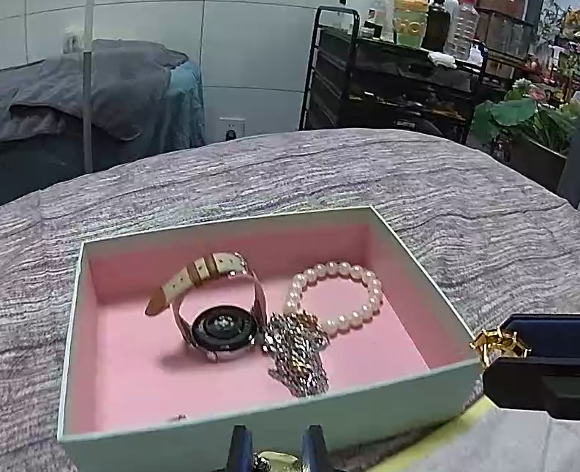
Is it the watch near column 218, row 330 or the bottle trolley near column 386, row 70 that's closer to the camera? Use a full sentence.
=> Between the watch near column 218, row 330 and the bottle trolley near column 386, row 70, the one more in the foreground is the watch.
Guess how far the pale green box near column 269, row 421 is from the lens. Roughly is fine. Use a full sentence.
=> The depth of the pale green box near column 269, row 421 is 7 in.
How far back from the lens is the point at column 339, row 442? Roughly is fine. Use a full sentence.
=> In camera coordinates, the point at column 339, row 442 has a depth of 8 in.
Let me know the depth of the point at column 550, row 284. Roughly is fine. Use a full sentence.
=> The camera sees the point at column 550, row 284 at a depth of 14 in.
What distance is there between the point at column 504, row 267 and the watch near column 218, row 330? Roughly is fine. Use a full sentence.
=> The point at column 504, row 267 and the watch near column 218, row 330 sit about 10 in from each other.
